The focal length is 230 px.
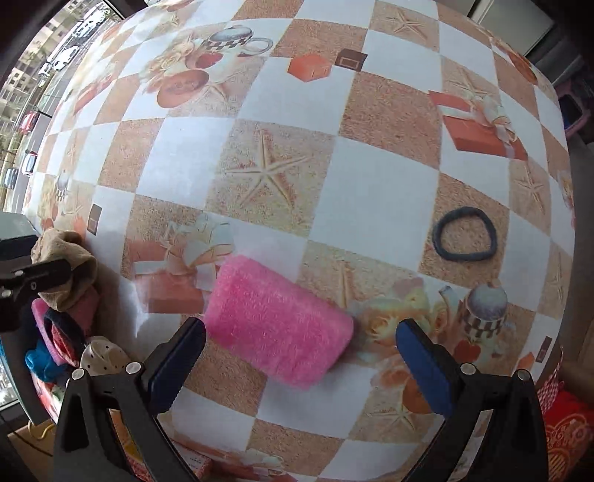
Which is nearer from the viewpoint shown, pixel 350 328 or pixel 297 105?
pixel 350 328

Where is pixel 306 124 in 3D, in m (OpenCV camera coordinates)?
(0.004, -0.082, 0.129)

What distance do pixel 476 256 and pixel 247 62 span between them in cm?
22.2

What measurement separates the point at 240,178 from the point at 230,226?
0.099 ft

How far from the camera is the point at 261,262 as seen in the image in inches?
5.14

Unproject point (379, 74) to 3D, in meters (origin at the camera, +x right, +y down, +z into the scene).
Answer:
(0.059, -0.133, 0.123)

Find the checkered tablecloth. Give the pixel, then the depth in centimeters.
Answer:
(297, 92), 12.9 centimeters

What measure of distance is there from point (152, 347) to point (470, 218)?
24.4cm

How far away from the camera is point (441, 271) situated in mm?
120

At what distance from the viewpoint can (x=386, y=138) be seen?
0.12 m

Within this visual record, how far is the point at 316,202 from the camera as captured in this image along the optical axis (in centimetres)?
12.8

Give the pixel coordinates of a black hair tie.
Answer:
(464,233)

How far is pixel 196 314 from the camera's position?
0.442 ft

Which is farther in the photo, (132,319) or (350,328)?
(132,319)

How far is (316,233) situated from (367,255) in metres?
0.03

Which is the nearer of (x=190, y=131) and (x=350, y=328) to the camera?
(x=350, y=328)

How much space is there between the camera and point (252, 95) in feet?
0.43

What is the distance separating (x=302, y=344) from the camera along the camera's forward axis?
0.351 feet

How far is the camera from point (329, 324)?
107 mm
